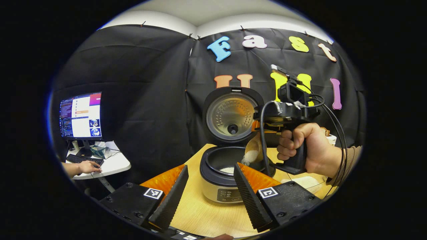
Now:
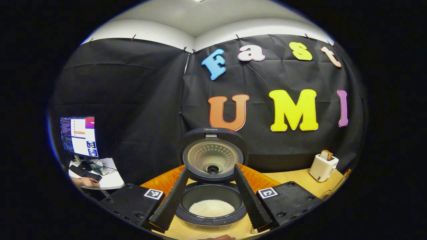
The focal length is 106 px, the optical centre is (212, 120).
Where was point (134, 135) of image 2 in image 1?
[140, 113]
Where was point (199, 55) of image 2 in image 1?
[204, 41]
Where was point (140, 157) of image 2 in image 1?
[144, 136]
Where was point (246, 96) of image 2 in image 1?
[250, 75]
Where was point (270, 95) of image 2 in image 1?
[271, 75]
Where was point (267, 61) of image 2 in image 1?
[268, 49]
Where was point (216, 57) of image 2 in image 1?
[222, 43]
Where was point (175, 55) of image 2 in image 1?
[181, 40]
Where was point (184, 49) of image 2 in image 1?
[190, 35]
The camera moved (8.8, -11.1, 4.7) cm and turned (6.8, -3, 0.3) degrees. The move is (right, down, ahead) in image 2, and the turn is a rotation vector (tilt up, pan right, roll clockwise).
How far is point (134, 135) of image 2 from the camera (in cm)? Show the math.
Same point in image 1: (140, 113)
Lens distortion: too large to triangulate
Depth ≈ 64.0 cm
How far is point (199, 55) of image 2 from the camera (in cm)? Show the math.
Same point in image 1: (204, 41)
Lens distortion: too large to triangulate
Depth ≈ 86.6 cm
